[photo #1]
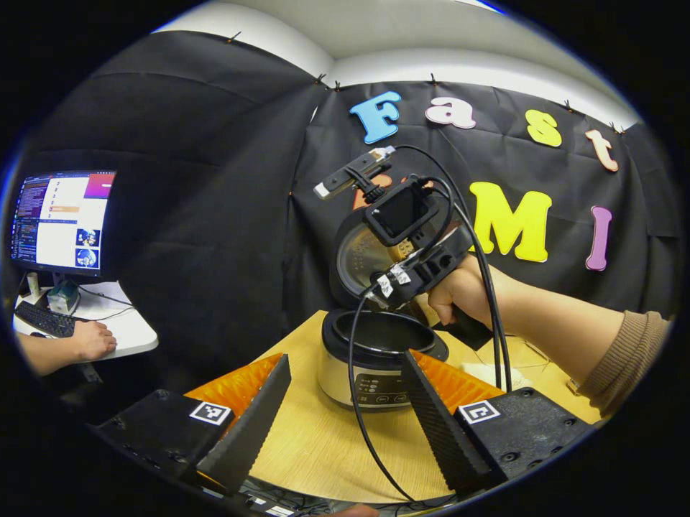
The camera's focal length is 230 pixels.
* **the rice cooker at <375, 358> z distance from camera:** 28 centimetres.
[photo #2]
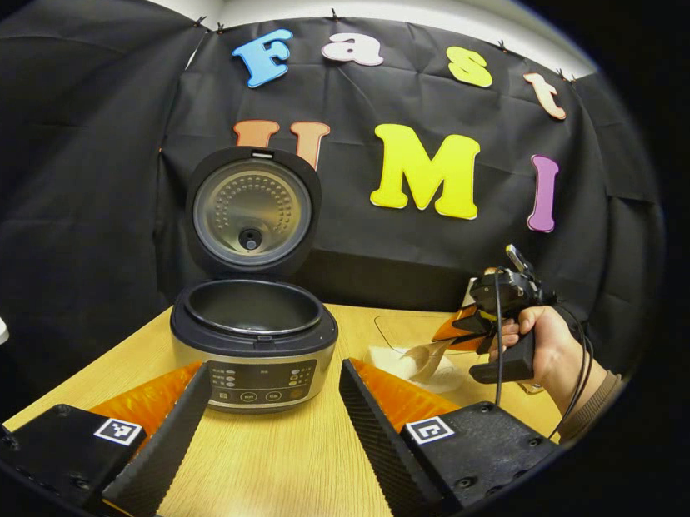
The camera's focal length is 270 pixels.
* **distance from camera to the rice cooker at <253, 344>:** 24 centimetres.
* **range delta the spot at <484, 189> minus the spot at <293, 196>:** 30 centimetres.
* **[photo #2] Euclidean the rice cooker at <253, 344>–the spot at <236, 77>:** 105 centimetres.
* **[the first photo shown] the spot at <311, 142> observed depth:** 95 centimetres.
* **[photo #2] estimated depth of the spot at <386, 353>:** 45 centimetres.
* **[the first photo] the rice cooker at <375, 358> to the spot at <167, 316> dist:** 81 centimetres.
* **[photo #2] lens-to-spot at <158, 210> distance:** 71 centimetres.
